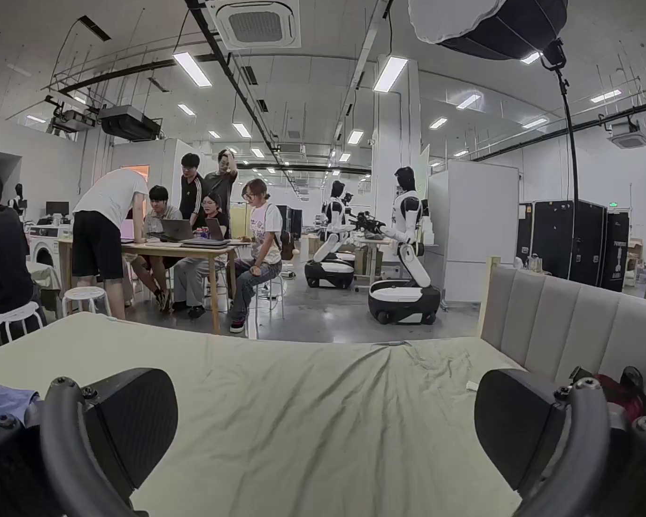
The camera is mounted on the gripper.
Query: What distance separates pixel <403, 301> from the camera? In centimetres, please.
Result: Pixel <403, 301> has a depth from the camera of 242.1 centimetres.
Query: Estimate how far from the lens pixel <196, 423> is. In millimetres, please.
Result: Looking through the camera, pixel <196, 423> is about 535 millimetres away.
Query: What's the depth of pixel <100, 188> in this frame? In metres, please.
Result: The range from the camera to pixel <100, 188> is 1.433 metres.
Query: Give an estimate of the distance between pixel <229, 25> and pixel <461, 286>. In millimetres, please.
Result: Pixel <461, 286> lies at a distance from pixel <229, 25> of about 4189 millimetres.
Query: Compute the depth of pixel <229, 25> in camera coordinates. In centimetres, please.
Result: Along the camera's viewing axis, pixel <229, 25> is 218.3 centimetres out.
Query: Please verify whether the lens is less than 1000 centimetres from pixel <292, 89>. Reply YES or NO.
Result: YES
